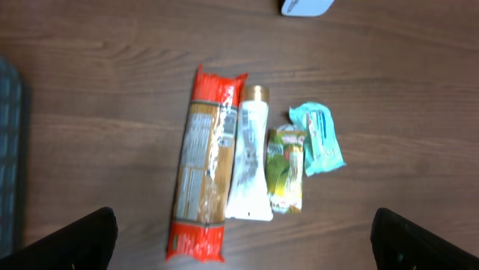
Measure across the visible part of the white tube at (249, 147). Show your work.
Physical size: about 20.5 cm
Edges: (249, 85), (249, 219)
Size in the image = 219 - 85 = 134 px
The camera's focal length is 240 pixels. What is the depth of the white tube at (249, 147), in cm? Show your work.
Distance from the camera = focal length * physical size / size in the image = 240 * 20.5 / 134 = 36.7 cm
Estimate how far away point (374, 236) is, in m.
0.089
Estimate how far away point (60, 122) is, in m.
0.363
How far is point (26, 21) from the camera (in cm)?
36.3
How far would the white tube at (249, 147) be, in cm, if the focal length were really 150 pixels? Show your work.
Distance from the camera = focal length * physical size / size in the image = 150 * 20.5 / 134 = 22.9 cm
